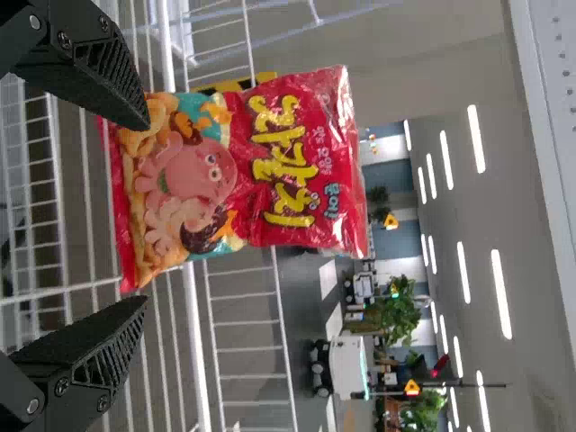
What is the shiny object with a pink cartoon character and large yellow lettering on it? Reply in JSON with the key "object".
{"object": "snack bag"}

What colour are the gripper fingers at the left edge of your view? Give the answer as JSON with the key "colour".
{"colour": "black"}

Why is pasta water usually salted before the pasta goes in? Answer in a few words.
To season the pasta as it cooks.

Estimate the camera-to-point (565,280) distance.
Roughly 11.4 in.

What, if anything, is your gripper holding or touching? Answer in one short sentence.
One finger of my gripper appears to be at the edge of a snack packet, but the jaws are open and not gripping it.

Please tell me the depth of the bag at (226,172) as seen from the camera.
Looks like 10.8 in.

